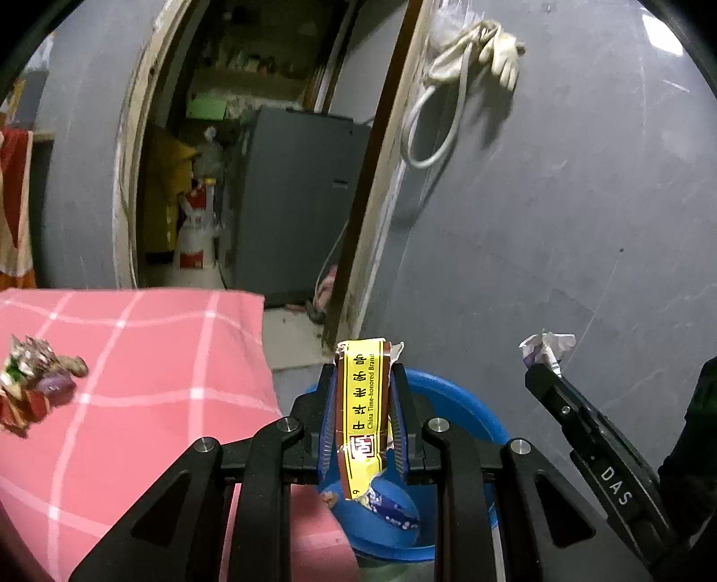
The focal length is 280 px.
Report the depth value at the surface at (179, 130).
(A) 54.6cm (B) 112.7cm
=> B
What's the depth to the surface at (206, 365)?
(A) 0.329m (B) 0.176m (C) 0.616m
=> B
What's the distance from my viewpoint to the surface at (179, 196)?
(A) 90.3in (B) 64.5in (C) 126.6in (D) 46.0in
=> D
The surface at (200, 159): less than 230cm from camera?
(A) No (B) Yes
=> B
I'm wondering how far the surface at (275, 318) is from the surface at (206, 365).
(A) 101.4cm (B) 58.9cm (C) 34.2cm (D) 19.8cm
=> A
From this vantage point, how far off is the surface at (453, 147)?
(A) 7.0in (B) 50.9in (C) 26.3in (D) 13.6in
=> C
